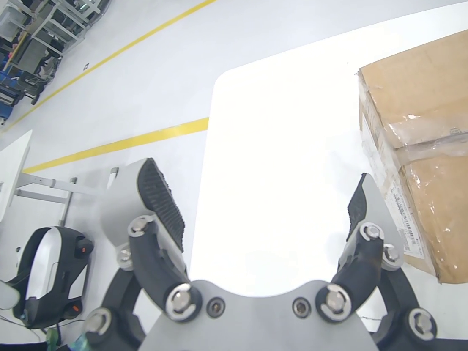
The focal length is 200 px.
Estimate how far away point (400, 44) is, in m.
0.402
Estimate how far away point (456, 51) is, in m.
0.207
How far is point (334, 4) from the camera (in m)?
1.315
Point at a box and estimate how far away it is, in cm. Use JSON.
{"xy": [461, 195], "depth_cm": 17.1}
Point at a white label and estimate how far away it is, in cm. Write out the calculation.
Pixel: (410, 246)
Edge pixels: (390, 186), (417, 257)
Apparent size = √((417 - 390)² + (257 - 186)²) = 76 px
Physical size ≈ 8.1 cm
Depth = focal length × physical size / apparent size = 200 × 8.1 / 76 = 21.3 cm
